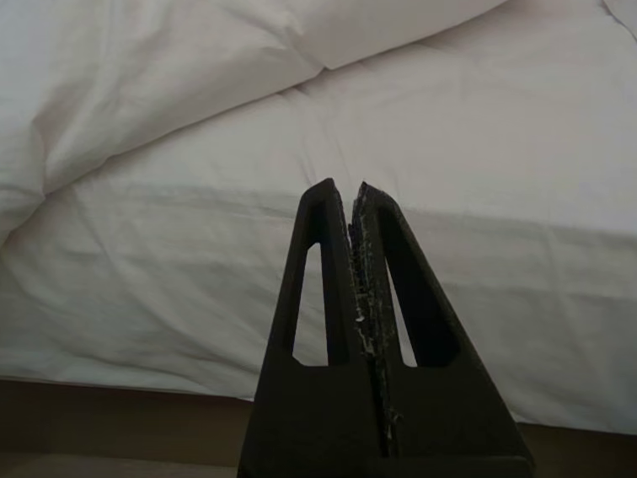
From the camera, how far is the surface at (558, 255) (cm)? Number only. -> 40.7
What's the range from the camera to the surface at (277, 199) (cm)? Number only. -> 41.9
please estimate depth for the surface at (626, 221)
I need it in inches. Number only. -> 15.7
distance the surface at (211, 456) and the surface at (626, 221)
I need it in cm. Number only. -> 60.9
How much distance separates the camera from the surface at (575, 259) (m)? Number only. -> 0.407
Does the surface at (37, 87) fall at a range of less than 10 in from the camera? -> no
